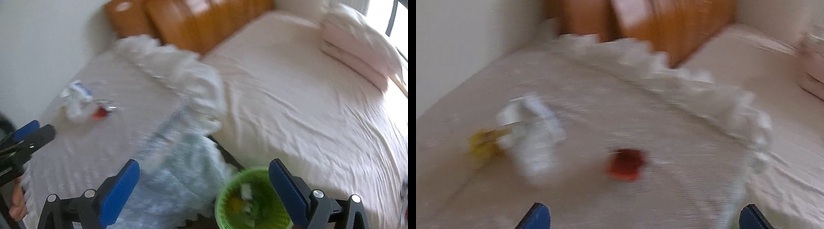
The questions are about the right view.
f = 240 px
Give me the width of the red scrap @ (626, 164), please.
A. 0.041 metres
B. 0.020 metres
A
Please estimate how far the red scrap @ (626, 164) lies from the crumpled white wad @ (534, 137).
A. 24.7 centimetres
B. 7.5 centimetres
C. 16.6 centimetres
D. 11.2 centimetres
D
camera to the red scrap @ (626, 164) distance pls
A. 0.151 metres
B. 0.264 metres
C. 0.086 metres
B
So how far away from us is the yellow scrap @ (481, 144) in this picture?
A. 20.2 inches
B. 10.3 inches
B
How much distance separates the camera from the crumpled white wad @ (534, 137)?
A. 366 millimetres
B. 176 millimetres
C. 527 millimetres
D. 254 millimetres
D
